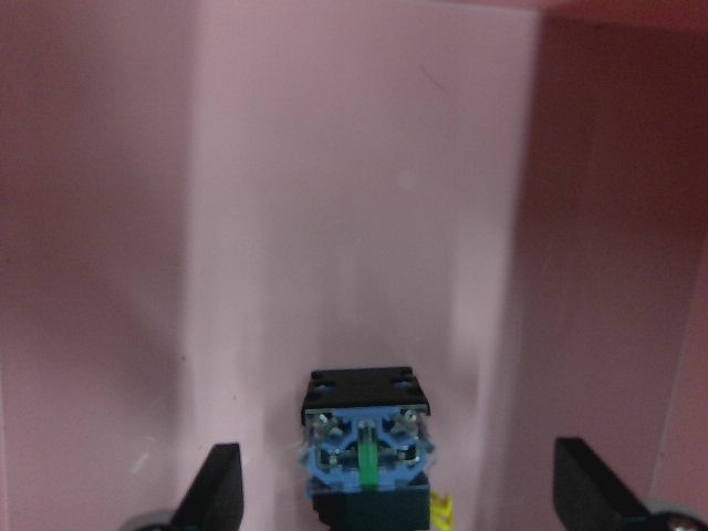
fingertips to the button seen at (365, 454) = 1.1 in.
